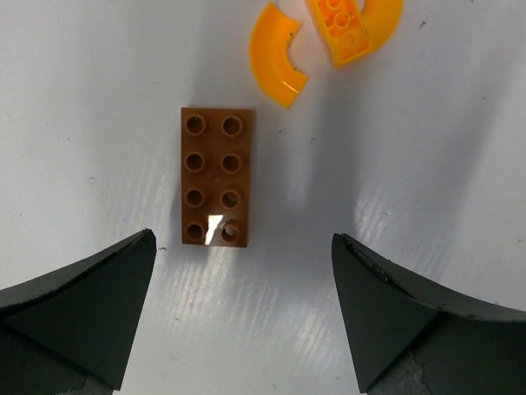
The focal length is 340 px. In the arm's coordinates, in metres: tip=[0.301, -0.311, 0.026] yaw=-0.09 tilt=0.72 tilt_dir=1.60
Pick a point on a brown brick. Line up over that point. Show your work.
Brown brick: pixel (218, 176)
Spot straight below the gripper: (245, 234)
Error right in the image ≈ -0.012 m
Error up in the image ≈ 0.026 m
Image right, in the arm's axes = (cos(yaw), sin(yaw)) = (cos(-0.09), sin(-0.09)) = (0.996, -0.090)
Image up, in the arm's axes = (-sin(yaw), cos(yaw)) = (0.090, 0.996)
Move = error right · image right + error up · image up = -0.012 · (0.996, -0.090) + 0.026 · (0.090, 0.996) = (-0.010, 0.027) m
New position = tip + move = (0.301, -0.311) + (-0.010, 0.027) = (0.291, -0.284) m
Length of the move = √((-0.010)² + 0.027²) = 0.029 m
Lined up already (within 0.02 m)? 0.029 ≥ 0.02, so no
